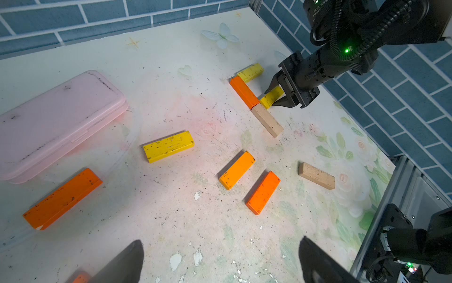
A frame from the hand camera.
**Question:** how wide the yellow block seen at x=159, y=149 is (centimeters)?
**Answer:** 3.2

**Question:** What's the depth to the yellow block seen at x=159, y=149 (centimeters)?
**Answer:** 28.9

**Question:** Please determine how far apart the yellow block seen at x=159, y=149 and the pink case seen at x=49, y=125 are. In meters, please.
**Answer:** 0.160

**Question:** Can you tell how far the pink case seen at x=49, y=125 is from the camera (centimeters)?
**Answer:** 24.1

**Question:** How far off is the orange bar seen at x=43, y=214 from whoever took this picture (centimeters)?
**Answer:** 21.6

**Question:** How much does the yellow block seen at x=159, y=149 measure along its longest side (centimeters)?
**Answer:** 8.7

